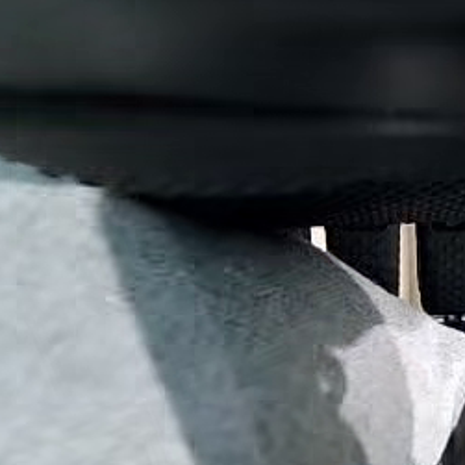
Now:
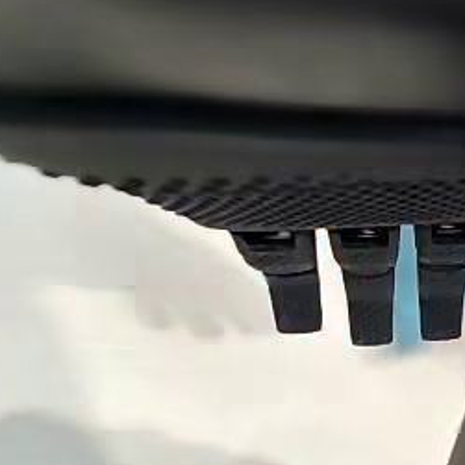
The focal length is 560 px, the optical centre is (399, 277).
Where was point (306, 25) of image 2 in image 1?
moved
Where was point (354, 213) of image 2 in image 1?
on the gripper
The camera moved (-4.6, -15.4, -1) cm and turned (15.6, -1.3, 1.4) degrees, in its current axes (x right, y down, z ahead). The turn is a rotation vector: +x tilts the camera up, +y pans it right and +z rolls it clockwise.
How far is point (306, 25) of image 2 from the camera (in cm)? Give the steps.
In image 1: it moved, so can't triangulate
Estimated depth ≈ 5.3 cm
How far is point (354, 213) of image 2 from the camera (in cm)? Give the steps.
In image 1: it moves with the camera, so can't triangulate
Estimated depth ≈ 9.2 cm
